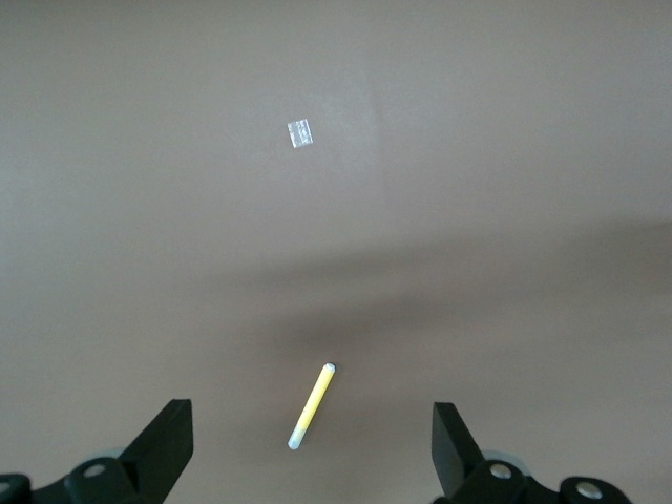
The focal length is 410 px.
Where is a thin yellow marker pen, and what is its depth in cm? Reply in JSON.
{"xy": [328, 372], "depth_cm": 53.2}
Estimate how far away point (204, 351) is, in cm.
54.2
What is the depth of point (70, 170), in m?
0.498
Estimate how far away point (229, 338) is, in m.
0.538
